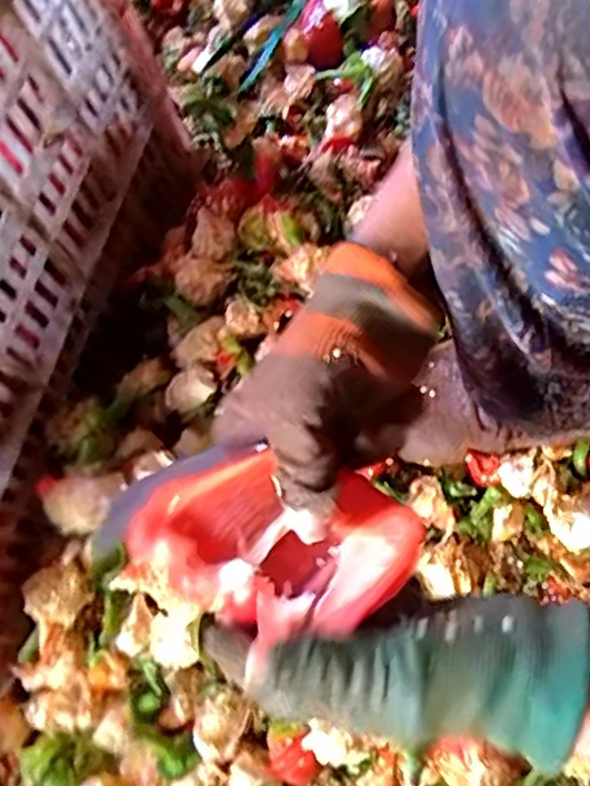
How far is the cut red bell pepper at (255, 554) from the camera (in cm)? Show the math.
Endpoints: (161, 481), (363, 620)
Physical size ≈ 11.2 cm
Apparent size = √((363 - 161)² + (620 - 481)²) = 245 px
Focal length ≈ 660 px
Depth = focal length · physical size / apparent size = 660 · 11.2 / 245 = 30.2 cm
